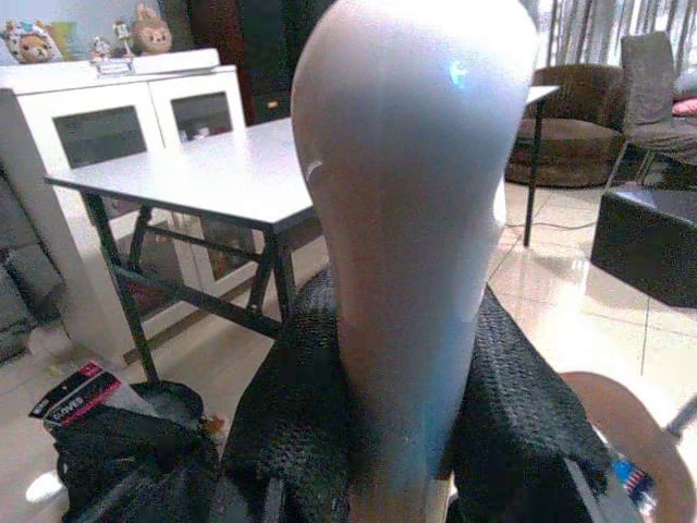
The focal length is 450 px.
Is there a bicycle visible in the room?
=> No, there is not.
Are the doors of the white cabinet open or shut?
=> The doors of the white cabinet are shut.
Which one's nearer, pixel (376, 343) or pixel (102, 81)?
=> pixel (376, 343)
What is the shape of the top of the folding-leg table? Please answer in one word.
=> Rectangular
